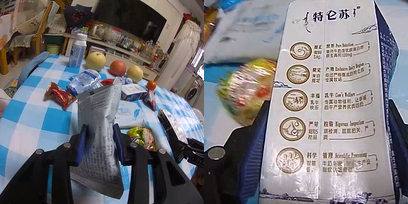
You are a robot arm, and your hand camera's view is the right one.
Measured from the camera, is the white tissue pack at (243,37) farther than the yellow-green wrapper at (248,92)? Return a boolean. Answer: True
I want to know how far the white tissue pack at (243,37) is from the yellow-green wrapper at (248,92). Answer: 79 millimeters
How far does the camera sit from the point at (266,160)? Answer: 98 millimeters
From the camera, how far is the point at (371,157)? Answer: 91 millimeters
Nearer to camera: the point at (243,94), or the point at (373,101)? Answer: The point at (373,101)
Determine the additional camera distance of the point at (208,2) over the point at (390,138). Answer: 198 millimeters
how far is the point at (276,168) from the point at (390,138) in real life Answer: 47 millimeters
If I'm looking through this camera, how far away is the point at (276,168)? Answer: 96 millimeters
